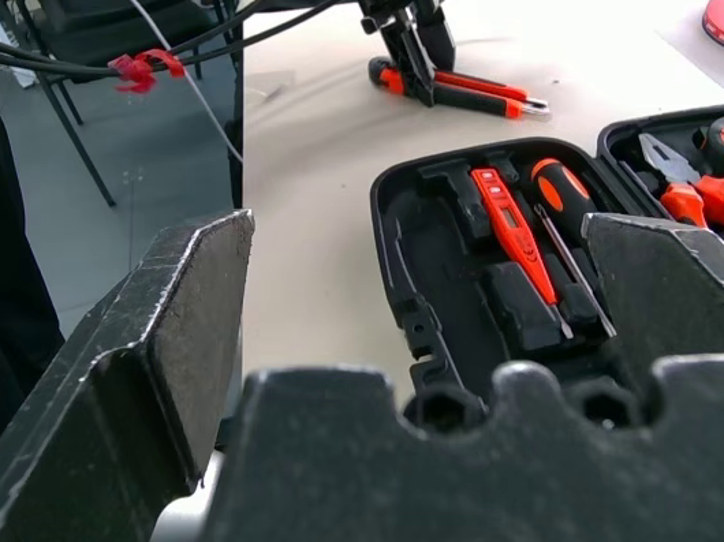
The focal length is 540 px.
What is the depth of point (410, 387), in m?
0.254
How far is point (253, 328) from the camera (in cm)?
28.2
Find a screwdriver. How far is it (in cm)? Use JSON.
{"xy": [562, 193], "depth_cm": 31.5}
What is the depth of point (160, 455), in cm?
6.7
